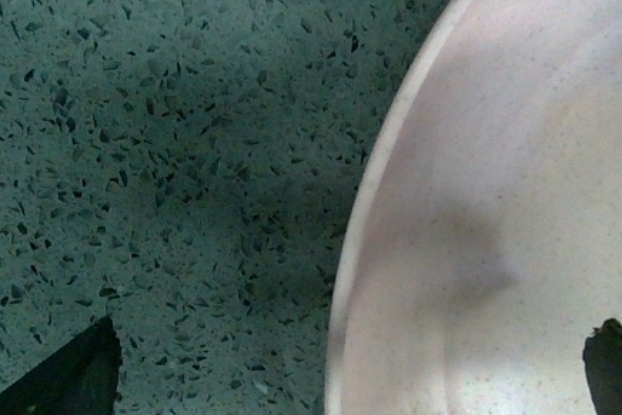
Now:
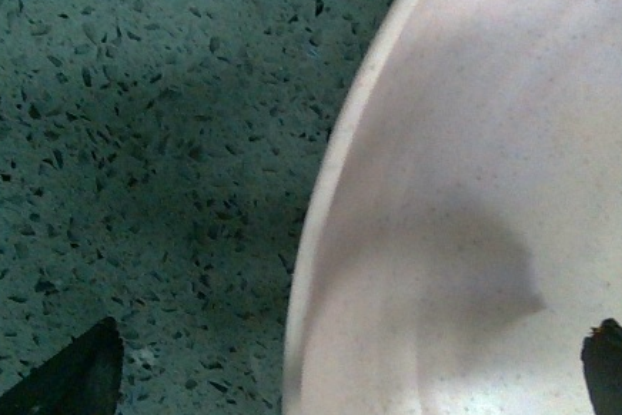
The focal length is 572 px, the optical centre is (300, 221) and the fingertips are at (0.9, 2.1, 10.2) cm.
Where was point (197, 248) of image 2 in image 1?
[243, 259]
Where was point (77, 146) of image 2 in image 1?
[140, 166]
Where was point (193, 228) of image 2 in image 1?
[240, 241]
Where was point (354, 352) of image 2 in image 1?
[387, 355]
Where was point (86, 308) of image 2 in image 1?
[143, 312]
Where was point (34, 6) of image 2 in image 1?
[107, 45]
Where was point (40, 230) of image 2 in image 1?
[106, 241]
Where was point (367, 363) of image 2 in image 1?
[398, 367]
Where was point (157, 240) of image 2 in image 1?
[208, 251]
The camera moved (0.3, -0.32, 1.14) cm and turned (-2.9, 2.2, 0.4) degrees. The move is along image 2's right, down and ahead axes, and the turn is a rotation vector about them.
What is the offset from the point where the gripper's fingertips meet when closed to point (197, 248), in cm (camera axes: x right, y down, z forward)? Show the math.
In image 1: (243, 259)
Lens distortion: small
Corrected for the turn = (243, 259) rotated by (2.9, -2.2, -0.4) degrees = (221, 231)
Shift in x = 221 - 197 = 24 px
Pixels from centre = 221 - 300 = -79 px
Depth = (focal length * move right - pixels from centre * move ahead) / shift = (572 * 0.3 - (-79) * 1.14) / 24 = (171.6 - (-90.06)) / 24 = 261.66 / 24 = 10.9 cm
Right of the camera = (x - centre x) * depth / focal length = (197 - 300) * 10.9 / 572 = -2.0 cm
Down from the camera = (y - centre y) * depth / focal length = (248 - 221) * 10.9 / 572 = 0.5 cm
Offset = (right, down, depth) - fingertips = (-2.0, 0.5, 10.9) - (0.9, 2.1, 10.2) = (-2.9, -1.6, 0.7) cm
Would closing now pinch that exact spot? maybe
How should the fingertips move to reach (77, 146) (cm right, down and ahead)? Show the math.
In image 1: (140, 166)
Lens distortion: small
Corrected for the turn = (140, 166) rotated by (2.9, -2.2, -0.4) degrees = (114, 137)
Shift in x = 114 - 77 = 37 px
Pixels from centre = 114 - 300 = -186 px
Depth = (focal length * move right - pixels from centre * move ahead) / shift = (572 * 0.3 - (-186) * 1.14) / 37 = (171.6 - (-212.04)) / 37 = 383.64 / 37 = 10.4 cm
Right of the camera = (x - centre x) * depth / focal length = (77 - 300) * 10.4 / 572 = -4.1 cm
Down from the camera = (y - centre y) * depth / focal length = (146 - 221) * 10.4 / 572 = -1.4 cm
Offset = (right, down, depth) - fingertips = (-4.1, -1.4, 10.4) - (0.9, 2.1, 10.2) = (-5.0, -3.5, 0.2) cm
Would closing now pinch that exact spot? no
